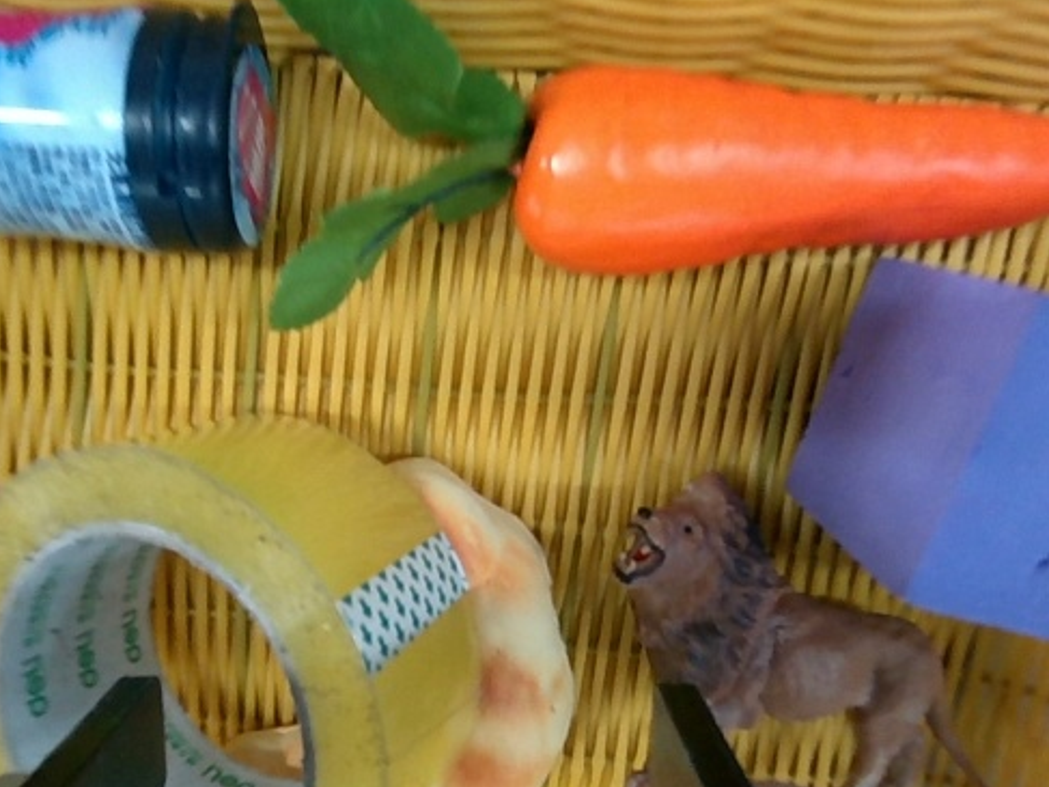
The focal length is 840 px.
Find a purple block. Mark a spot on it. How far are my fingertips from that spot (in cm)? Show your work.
Where the fingertips would meet: at (415, 701), depth ≈ 16.4 cm
Purple block: at (1000, 464), depth ≈ 15.2 cm
Forward = object depth − fingertip depth = 15.2 − 16.4 = -1.2 cm
Right of the fingertips ≈ 10.8 cm
Down from the fingertips ≈ -4.7 cm
Total distance = √(forward² + right² + down²) = √((-1.2)² + 10.8² + (-4.7)²) = 11.8 cm
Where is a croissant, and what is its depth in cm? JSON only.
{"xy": [492, 673], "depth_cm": 19.5}
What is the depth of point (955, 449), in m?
0.156
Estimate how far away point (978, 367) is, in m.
0.155
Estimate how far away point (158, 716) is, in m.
0.149
